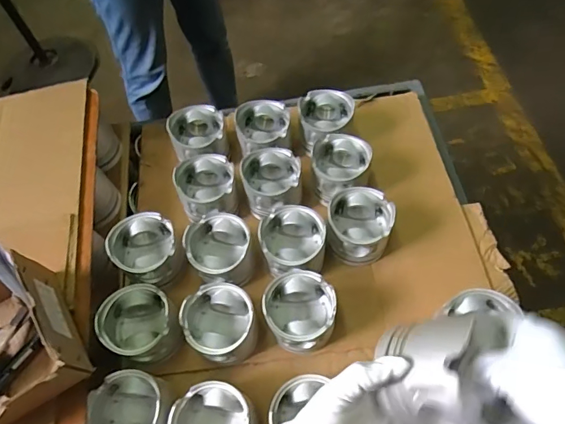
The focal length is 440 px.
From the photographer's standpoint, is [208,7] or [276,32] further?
[276,32]

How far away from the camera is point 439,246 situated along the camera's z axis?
0.67 metres

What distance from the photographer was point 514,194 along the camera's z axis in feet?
4.66

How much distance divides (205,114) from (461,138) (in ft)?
3.82

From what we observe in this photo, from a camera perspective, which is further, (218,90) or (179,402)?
(218,90)

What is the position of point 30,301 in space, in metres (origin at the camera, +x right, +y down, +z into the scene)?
(-0.266, 0.095, 0.461)

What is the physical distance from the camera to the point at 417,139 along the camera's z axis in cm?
76.9

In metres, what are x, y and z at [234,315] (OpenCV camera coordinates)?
(-0.066, 0.143, 0.604)

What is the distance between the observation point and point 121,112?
2031mm

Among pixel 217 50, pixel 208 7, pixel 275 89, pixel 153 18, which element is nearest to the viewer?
pixel 153 18

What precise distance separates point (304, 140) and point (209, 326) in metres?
0.35

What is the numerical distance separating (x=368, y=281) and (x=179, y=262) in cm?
28.5

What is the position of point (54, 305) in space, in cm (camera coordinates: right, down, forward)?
(-26.7, 10.9, 51.0)

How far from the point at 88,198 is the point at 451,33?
182.6 centimetres

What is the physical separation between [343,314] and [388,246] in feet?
0.42

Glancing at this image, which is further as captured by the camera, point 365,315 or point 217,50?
point 217,50

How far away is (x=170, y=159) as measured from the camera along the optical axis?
759 millimetres

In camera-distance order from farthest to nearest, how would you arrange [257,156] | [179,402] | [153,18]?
[153,18], [257,156], [179,402]

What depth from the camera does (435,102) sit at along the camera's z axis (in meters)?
1.62

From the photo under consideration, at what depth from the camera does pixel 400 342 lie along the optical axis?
1.211 feet

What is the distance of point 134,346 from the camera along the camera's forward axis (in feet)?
1.83

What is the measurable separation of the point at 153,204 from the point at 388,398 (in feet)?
1.70

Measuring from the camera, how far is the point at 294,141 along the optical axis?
75.1cm
